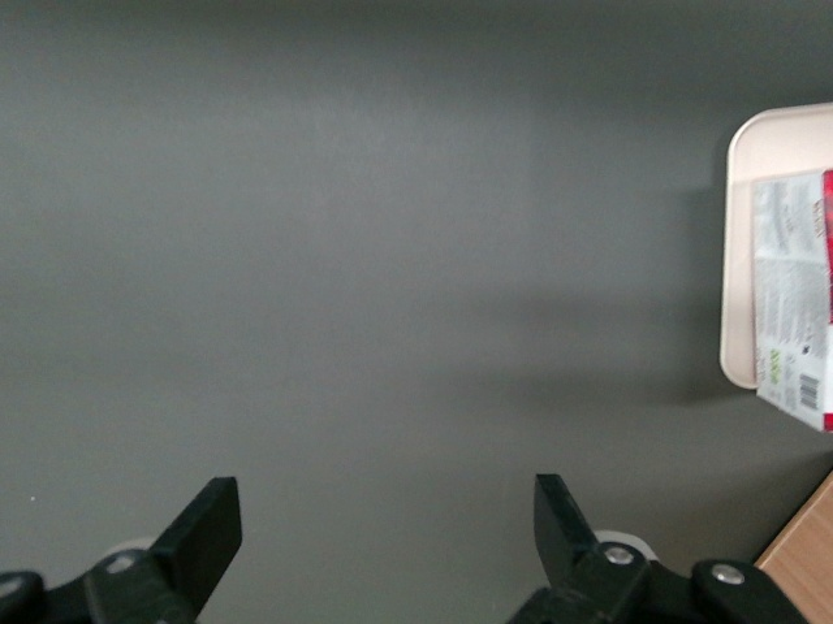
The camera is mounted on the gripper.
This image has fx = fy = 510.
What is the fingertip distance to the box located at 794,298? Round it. Roughly 0.43 m.
